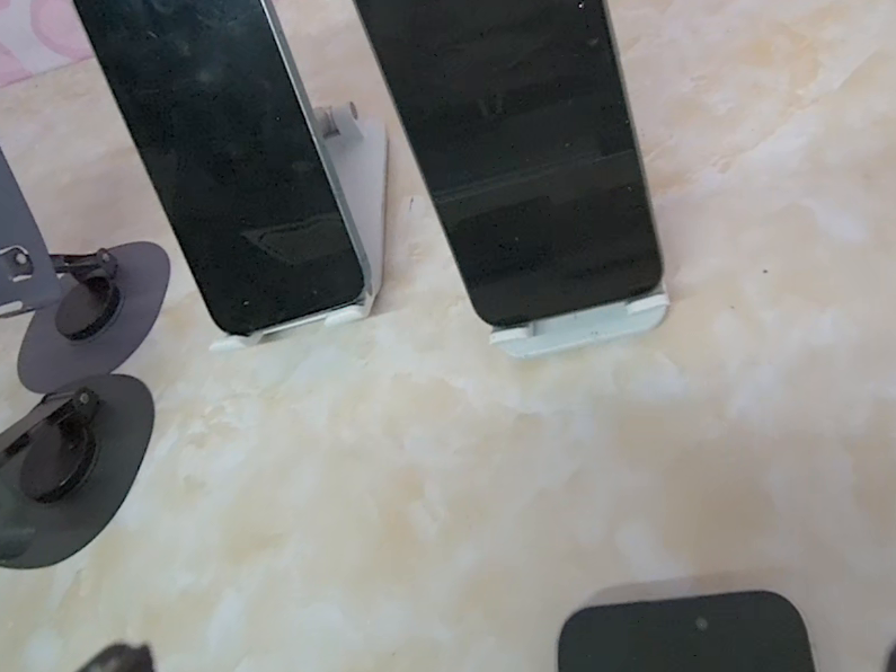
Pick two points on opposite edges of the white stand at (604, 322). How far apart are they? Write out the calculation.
Real size ≈ 6.3 cm
Edges: (500, 348), (666, 307)
Size in the image = √((666 − 500)² + (348 − 307)²) = 171 px
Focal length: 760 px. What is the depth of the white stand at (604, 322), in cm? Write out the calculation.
Distance from the camera = focal length × real size ÷ size in the image = 760 × 6.3 ÷ 171 = 28.0 cm
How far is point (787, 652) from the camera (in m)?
0.202
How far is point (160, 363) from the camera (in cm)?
35.1
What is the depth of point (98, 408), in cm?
34.4
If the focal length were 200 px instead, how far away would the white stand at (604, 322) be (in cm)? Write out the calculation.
Distance from the camera = focal length × real size ÷ size in the image = 200 × 6.3 ÷ 171 = 7.4 cm
